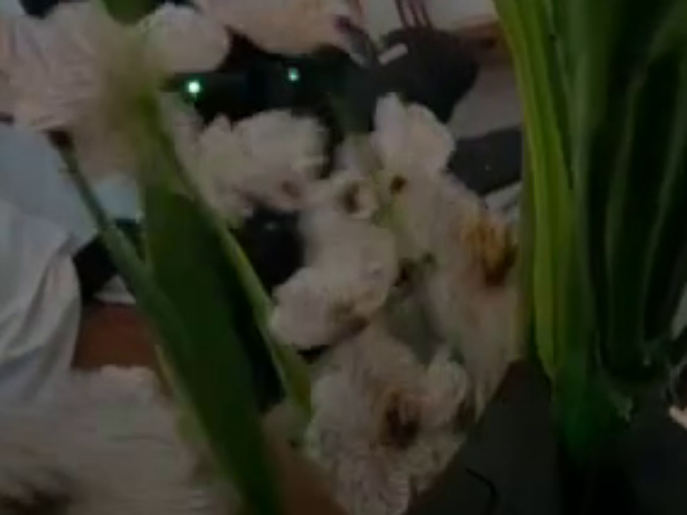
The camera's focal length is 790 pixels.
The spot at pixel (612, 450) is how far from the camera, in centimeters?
~7.6 cm

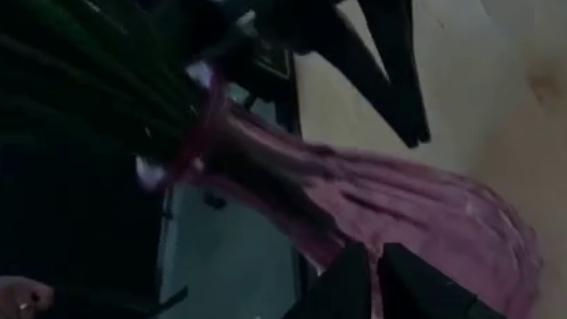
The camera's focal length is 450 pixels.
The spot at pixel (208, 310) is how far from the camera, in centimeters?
~172.6 cm

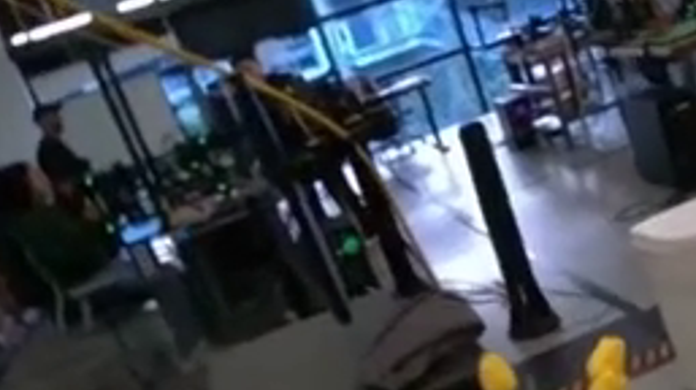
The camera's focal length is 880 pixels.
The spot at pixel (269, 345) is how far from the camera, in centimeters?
~178.2 cm

